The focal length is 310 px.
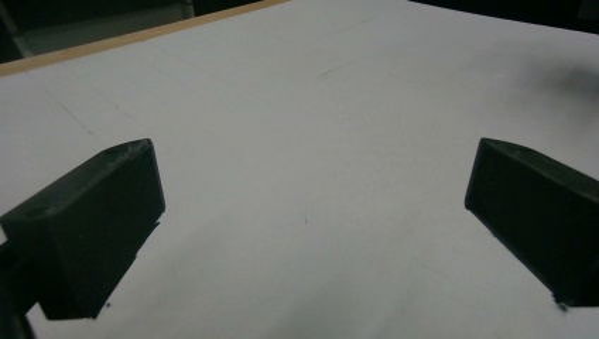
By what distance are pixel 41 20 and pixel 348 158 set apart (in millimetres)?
1581

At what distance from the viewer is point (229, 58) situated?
32.8 cm

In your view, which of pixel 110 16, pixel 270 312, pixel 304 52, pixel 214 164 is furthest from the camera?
pixel 110 16

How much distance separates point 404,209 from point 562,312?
79 mm

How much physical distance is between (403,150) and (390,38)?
0.228 m

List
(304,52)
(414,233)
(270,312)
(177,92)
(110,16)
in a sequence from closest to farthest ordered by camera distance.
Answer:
(270,312) < (414,233) < (177,92) < (304,52) < (110,16)

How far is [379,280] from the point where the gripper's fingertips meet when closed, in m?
0.073

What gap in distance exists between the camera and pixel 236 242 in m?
0.157

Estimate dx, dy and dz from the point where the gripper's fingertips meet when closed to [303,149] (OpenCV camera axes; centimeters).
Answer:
(-0.2, -1.0, 10.7)

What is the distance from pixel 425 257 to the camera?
0.151 meters

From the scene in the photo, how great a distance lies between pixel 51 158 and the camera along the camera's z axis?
20.1 centimetres

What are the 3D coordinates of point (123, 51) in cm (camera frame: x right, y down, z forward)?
(-19.6, -13.2, 33.9)

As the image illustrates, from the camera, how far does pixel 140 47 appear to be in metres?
0.349

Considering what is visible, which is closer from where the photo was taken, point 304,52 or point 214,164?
point 214,164

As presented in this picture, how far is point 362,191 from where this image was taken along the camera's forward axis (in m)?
0.185

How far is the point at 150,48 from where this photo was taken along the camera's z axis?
1.138 ft

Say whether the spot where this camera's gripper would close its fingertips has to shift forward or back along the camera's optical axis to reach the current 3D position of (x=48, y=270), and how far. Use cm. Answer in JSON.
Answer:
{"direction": "back", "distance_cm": 5.5}

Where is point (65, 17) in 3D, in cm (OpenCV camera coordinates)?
(-97.4, -63.3, 126.6)

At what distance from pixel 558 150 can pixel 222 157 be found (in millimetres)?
238

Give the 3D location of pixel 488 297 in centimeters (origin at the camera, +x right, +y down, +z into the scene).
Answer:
(8.5, 5.7, 13.7)

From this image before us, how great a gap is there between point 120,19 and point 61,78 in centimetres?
138.7

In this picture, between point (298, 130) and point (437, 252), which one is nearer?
point (437, 252)

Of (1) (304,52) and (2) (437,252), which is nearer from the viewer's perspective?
(2) (437,252)

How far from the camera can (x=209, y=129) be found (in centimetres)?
23.0

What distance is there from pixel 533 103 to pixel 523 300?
0.674 feet

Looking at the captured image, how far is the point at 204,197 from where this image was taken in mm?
179

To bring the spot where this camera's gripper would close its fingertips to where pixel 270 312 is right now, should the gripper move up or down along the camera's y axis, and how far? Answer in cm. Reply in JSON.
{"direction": "down", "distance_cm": 6.6}
